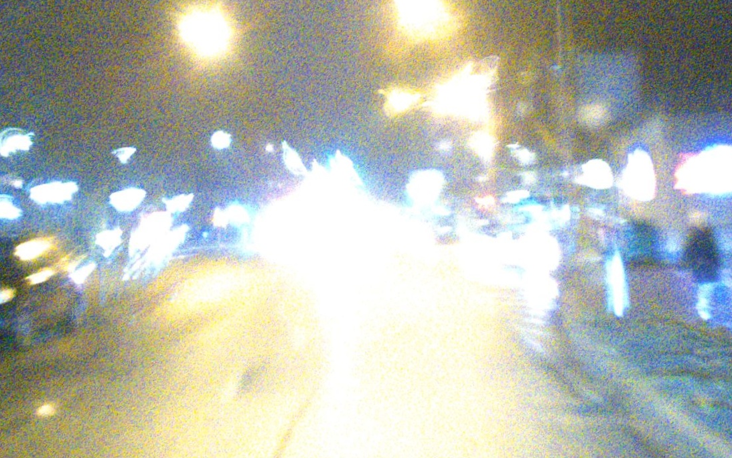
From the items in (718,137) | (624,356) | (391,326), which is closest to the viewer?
(624,356)

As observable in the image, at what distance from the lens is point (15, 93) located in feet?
166

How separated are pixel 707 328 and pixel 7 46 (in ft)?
140

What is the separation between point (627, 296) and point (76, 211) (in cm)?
4681

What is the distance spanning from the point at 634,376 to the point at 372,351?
3.79m

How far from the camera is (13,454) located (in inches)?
284

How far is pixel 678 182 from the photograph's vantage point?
107 feet

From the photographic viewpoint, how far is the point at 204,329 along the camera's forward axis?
1597 cm

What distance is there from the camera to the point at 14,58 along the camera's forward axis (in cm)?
5037

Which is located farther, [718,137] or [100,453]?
[718,137]

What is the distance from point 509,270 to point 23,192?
108 ft

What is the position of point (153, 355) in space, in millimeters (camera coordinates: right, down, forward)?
(-2467, 1395, 12764)

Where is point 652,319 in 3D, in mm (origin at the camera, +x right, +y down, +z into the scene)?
(4129, 1246, 15397)

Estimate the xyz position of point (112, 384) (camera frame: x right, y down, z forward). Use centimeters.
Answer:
(-242, 142, 1051)

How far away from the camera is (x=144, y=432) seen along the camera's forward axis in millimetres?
7959

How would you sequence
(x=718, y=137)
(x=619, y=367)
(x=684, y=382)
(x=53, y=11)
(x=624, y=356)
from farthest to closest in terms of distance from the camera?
(x=53, y=11) → (x=718, y=137) → (x=624, y=356) → (x=619, y=367) → (x=684, y=382)

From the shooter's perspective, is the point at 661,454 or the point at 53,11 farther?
the point at 53,11

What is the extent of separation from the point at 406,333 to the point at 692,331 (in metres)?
3.82

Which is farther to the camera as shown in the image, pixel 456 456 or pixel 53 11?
pixel 53 11

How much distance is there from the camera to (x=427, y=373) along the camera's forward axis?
10686 mm

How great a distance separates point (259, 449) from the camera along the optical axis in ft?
23.7

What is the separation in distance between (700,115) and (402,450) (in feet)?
90.2

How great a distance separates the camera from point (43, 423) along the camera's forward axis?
8397mm
